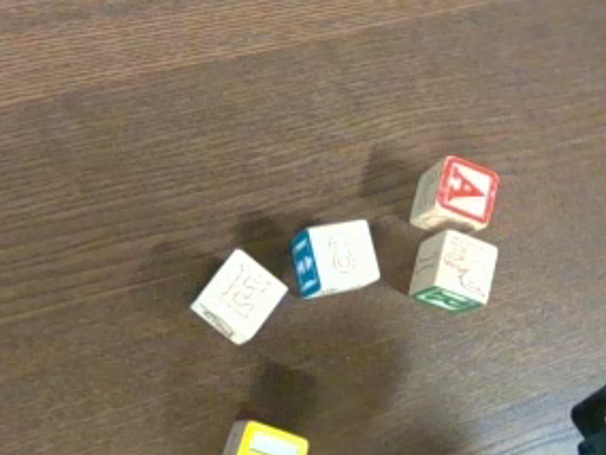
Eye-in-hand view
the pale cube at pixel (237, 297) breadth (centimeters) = 2.9
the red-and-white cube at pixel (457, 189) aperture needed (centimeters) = 3.9
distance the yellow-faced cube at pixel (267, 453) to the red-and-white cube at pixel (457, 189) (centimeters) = 16.4
